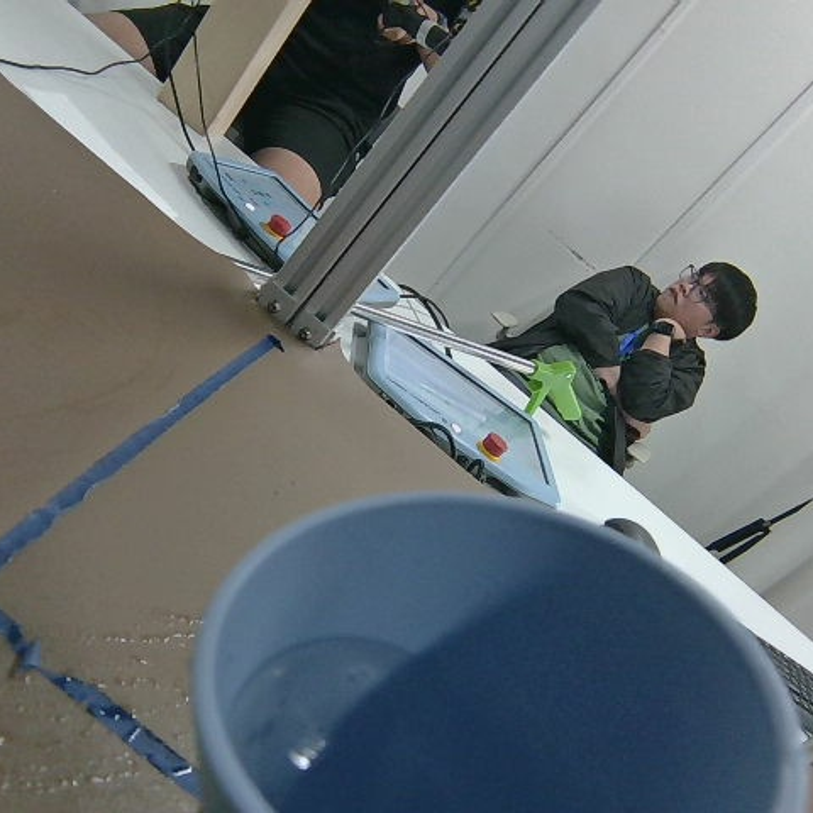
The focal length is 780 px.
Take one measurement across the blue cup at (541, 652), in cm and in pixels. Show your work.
Real span ≈ 10.1 cm
Endpoints: (197, 652), (763, 652)
Apparent span = 763 − 197 = 566 px
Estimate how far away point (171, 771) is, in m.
0.282
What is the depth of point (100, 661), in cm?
29.6
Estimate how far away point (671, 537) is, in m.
1.274
